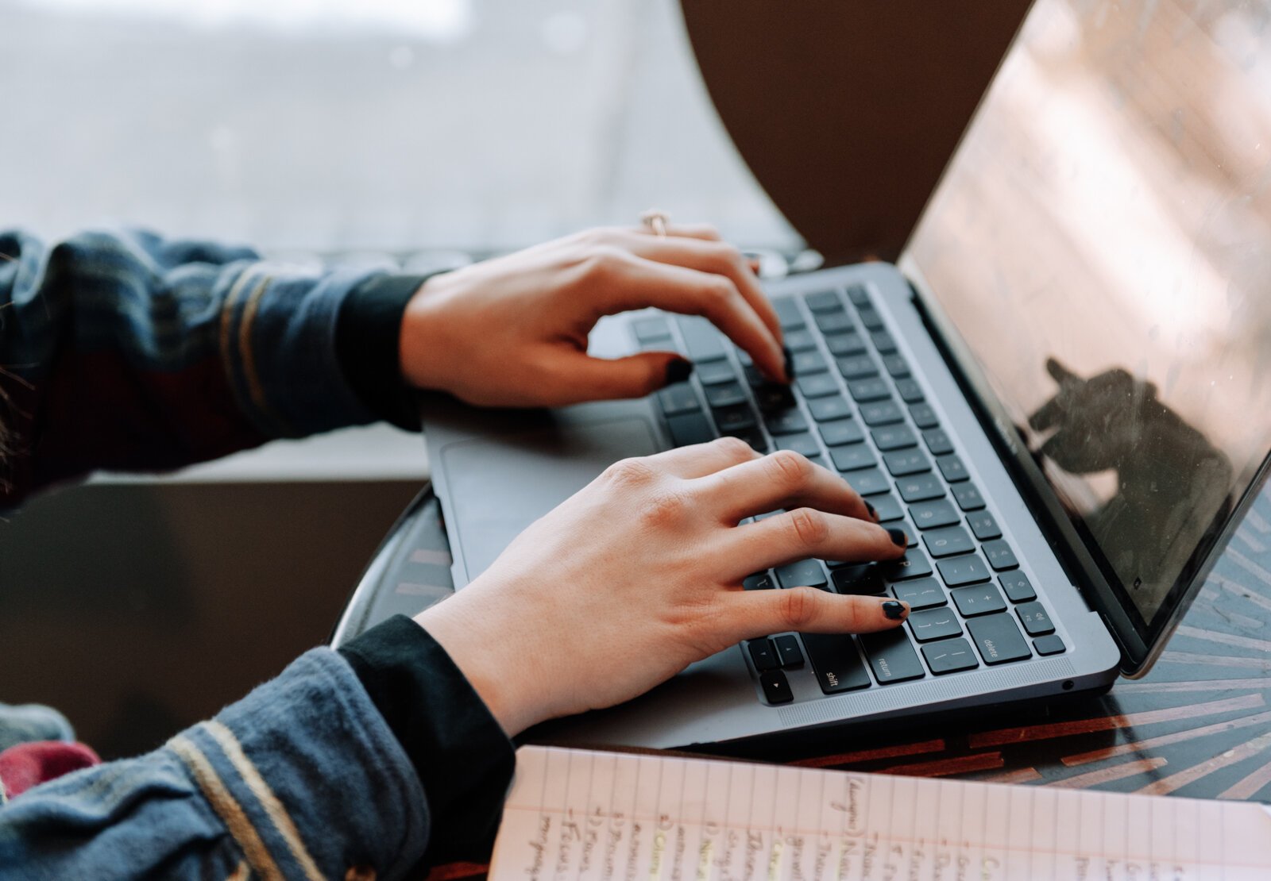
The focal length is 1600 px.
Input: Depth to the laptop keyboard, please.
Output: 0.590 metres
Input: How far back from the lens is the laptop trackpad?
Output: 0.595 metres
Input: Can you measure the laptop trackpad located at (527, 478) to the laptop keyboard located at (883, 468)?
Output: 0.132 metres
